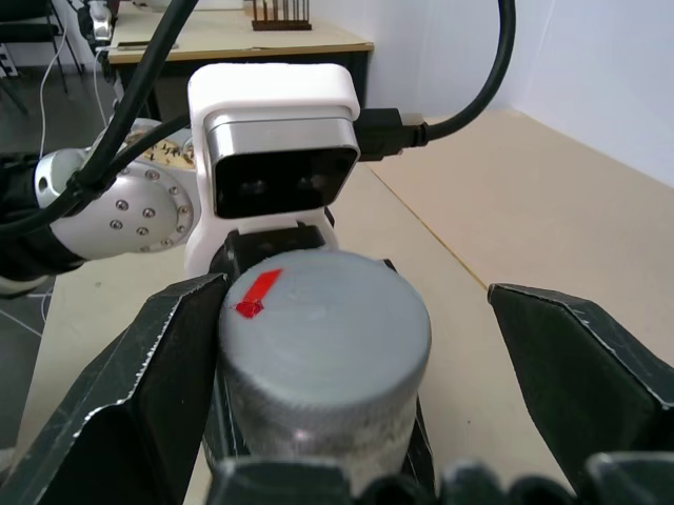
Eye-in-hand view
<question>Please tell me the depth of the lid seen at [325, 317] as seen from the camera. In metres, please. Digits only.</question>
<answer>0.090</answer>
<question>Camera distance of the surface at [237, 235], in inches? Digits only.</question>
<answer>5.8</answer>
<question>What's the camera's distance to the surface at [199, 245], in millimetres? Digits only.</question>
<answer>150</answer>
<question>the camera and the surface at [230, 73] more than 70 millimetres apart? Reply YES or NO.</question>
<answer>YES.</answer>
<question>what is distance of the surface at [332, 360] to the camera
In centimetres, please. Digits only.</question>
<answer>8.0</answer>
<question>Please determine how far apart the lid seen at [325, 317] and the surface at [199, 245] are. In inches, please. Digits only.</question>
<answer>3.0</answer>
